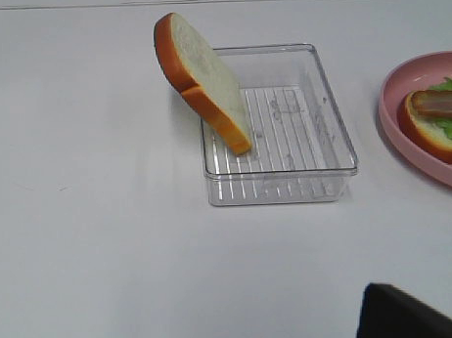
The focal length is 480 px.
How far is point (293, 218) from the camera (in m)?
0.443
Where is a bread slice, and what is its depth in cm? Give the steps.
Pixel: (191, 65)
Edges: (155, 24), (250, 134)
Size in the image = √((250 − 155)² + (134 − 24)²) = 145 px
Actual size ≈ 14.1 cm
Distance from the camera = focal length × actual size ÷ size in the image = 480 × 14.1 ÷ 145 = 46.7 cm
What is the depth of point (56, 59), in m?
0.619
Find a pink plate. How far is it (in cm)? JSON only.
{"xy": [422, 72], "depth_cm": 54.8}
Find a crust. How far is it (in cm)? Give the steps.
Pixel: (239, 142)
Edges: (156, 24), (235, 153)
Size in the image = √((235 − 156)² + (153 − 24)²) = 151 px
Actual size ≈ 14.5 cm
Distance from the camera = focal length × actual size ÷ size in the image = 480 × 14.5 ÷ 151 = 46.1 cm
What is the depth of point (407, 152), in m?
0.468
